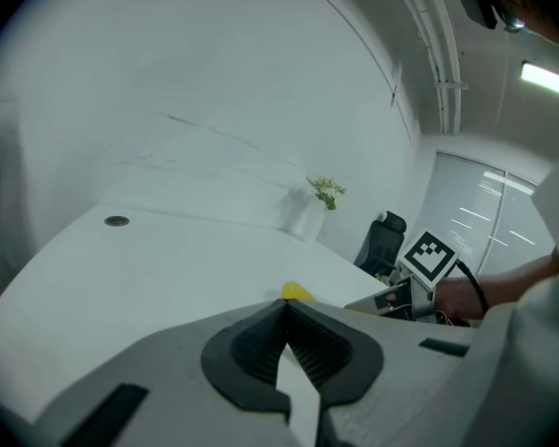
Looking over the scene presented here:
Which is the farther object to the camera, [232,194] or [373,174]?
[373,174]

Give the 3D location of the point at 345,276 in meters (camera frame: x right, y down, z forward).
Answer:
(0.226, 0.180, 0.471)

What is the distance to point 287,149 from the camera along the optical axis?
2.087 feet

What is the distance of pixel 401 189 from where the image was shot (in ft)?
5.36

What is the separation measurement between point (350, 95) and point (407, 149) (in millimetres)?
1361

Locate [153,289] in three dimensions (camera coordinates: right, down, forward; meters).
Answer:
(-0.196, 0.101, 0.181)

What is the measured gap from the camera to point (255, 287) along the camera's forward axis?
28.2cm

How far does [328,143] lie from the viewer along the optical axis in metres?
0.75

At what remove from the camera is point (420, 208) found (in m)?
1.68

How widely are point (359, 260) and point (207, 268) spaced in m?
1.65

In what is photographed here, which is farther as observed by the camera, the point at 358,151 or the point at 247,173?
the point at 358,151

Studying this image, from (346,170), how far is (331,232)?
44.0 cm

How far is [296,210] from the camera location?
2.602ft

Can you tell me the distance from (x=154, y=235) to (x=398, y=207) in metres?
2.49

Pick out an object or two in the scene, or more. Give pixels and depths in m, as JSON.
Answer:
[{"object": "corn", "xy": [296, 292], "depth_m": 0.243}]

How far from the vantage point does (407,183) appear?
172.5 cm

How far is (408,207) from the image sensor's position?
180.5cm

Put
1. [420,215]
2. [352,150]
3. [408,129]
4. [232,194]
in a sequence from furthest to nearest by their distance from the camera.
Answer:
1. [420,215]
2. [408,129]
3. [352,150]
4. [232,194]
